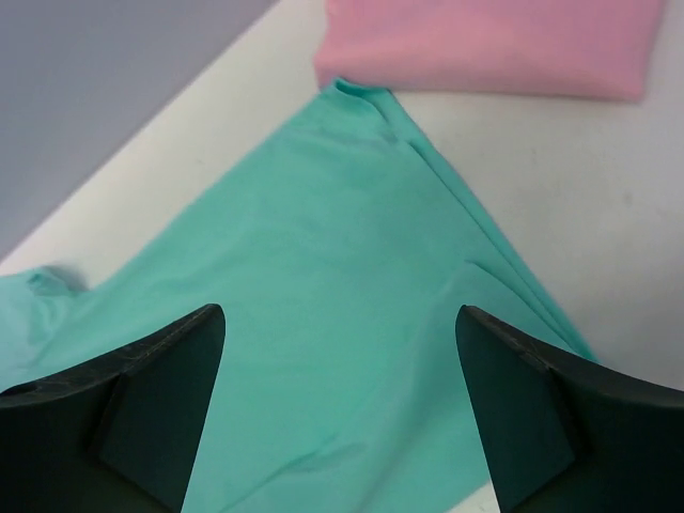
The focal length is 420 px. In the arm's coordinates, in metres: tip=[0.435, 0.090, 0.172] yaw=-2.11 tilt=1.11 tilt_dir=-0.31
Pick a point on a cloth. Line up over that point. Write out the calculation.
Cloth: at (530, 47)
Going straight down, the gripper lands at: (434, 321)
Offset right in the picture ≈ 0.077 m
Offset up in the picture ≈ 0.174 m
Picture right, in the arm's axes = (cos(yaw), sin(yaw)) = (cos(-2.11), sin(-2.11)) = (-0.513, -0.858)
Picture up, in the arm's axes = (-sin(yaw), cos(yaw)) = (0.858, -0.513)
Move = offset right × picture right + offset up × picture up = 0.077 × (-0.513, -0.858) + 0.174 × (0.858, -0.513) = (0.110, -0.155) m
Goal = tip + move = (0.435, 0.090) + (0.110, -0.155) = (0.545, -0.065) m
Distance to move = √(0.110² + (-0.155)²) = 0.190 m
Lined up before moving (within 0.02 m)? 0.190 ≥ 0.02, so no
